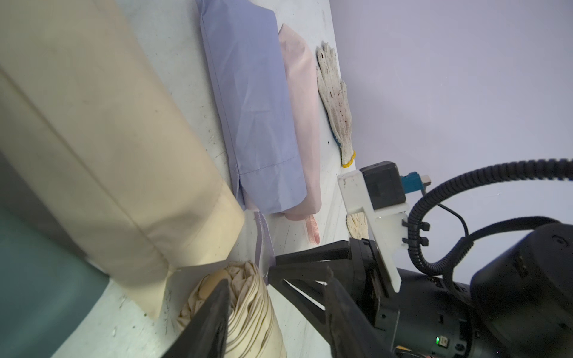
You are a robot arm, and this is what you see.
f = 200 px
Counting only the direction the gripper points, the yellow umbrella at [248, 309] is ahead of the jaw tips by 0.02m.
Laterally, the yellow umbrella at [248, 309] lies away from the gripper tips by 0.02m left.
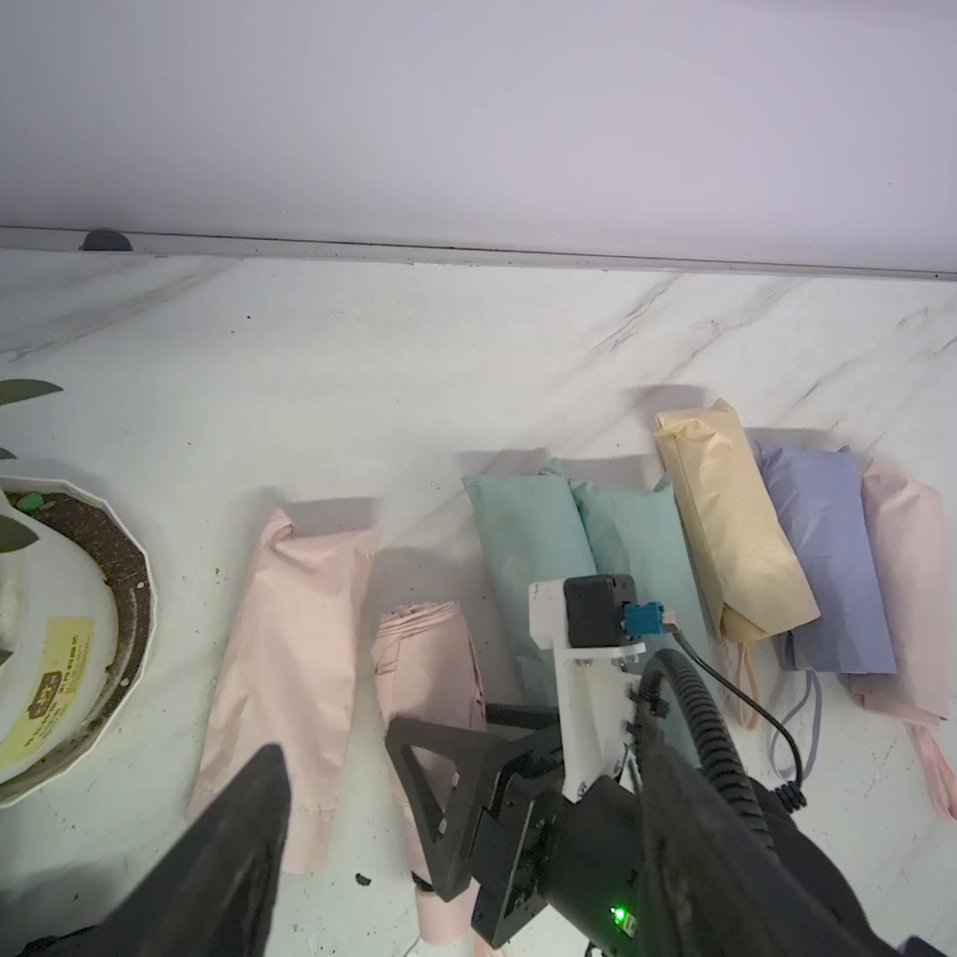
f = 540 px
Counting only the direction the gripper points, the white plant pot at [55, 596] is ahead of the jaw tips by 0.13m.
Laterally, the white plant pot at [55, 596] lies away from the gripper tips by 0.19m left.
